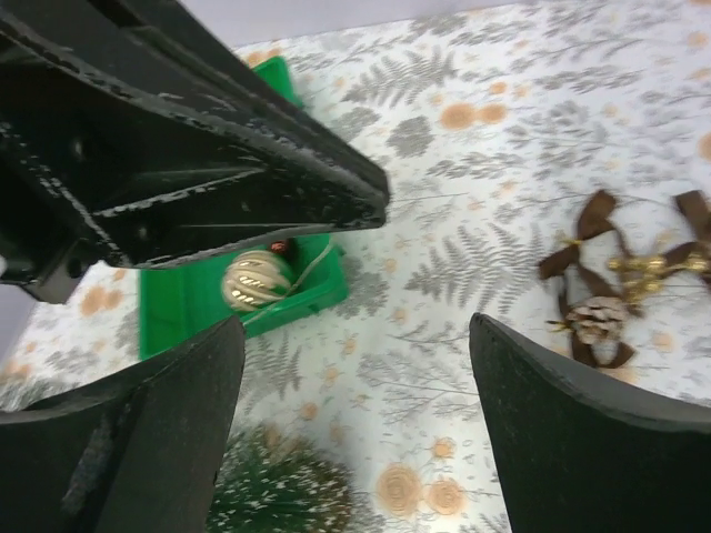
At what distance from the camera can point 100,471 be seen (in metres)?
0.067

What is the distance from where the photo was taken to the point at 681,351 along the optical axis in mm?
350

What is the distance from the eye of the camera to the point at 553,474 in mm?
85

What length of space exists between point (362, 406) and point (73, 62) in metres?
0.386

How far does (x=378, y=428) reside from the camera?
0.412m

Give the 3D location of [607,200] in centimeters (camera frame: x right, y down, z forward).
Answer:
(22.4, -6.4, 39.1)

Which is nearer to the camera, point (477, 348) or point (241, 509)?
point (477, 348)

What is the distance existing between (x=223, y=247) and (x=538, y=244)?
14.41 inches

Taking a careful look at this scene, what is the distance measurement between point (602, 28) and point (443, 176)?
25.3 cm

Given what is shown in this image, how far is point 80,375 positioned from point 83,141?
1.911 ft

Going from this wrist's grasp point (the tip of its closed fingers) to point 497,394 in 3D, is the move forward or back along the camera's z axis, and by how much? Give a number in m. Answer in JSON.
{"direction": "back", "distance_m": 0.028}

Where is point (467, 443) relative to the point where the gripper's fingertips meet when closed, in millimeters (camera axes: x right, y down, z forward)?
(96, 132, 230)

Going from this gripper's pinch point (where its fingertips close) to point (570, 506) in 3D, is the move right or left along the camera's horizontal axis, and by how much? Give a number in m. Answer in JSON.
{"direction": "right", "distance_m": 0.040}

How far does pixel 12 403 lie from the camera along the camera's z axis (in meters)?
0.600

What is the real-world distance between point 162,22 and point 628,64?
525 millimetres

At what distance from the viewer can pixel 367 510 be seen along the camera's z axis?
387 millimetres

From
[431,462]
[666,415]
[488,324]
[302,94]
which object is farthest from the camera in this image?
[302,94]

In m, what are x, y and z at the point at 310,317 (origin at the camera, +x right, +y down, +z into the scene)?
(-0.055, 0.051, 0.485)

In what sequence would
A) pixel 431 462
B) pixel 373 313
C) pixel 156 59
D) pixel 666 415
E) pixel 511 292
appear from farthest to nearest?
1. pixel 373 313
2. pixel 511 292
3. pixel 431 462
4. pixel 156 59
5. pixel 666 415

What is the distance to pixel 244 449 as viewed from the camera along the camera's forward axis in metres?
0.451

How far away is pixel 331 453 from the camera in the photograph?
1.371 feet

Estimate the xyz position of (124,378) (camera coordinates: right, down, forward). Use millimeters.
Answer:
(-50, 23, 91)

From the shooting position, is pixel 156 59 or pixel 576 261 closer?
pixel 156 59

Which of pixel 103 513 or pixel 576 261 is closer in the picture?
pixel 103 513

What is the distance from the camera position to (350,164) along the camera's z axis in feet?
0.386

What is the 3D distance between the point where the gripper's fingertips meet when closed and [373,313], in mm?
312

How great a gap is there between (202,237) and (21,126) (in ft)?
0.166
